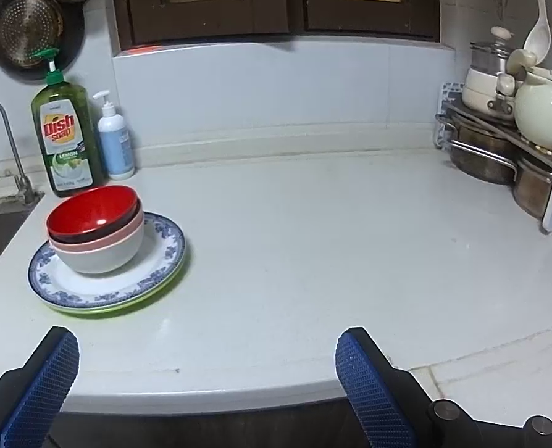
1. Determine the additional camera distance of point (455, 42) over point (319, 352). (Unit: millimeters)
384
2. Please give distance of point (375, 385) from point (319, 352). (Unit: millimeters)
284
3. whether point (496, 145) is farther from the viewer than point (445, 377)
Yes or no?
yes
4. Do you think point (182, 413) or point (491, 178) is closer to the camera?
point (182, 413)
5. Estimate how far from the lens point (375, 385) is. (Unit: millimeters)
91
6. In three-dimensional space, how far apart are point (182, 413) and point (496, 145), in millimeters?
713
